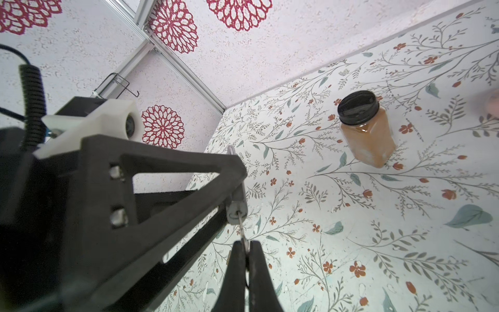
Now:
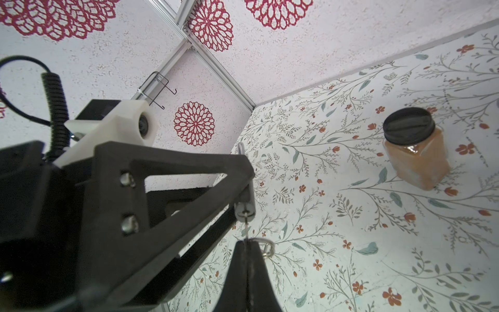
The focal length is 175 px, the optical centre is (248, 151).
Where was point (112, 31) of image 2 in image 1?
[58, 27]
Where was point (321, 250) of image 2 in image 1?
[293, 238]
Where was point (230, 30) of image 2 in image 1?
[194, 31]
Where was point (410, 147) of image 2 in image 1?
[361, 127]
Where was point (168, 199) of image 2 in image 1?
moved
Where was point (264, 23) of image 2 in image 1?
[228, 25]
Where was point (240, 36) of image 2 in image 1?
[205, 37]
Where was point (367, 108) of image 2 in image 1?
[327, 101]
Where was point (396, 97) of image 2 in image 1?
[350, 90]
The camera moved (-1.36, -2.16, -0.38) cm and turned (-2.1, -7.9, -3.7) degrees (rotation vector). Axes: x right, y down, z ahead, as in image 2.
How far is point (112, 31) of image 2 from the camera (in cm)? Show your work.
Same point in image 1: (58, 27)
Lens distortion: small, but non-square pixels can throw off triangulation
Estimated depth ≈ 55.9 cm
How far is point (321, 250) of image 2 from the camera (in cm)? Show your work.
Same point in image 1: (293, 238)
Lens distortion: small, but non-square pixels can throw off triangulation
Estimated depth ≈ 28.3 cm
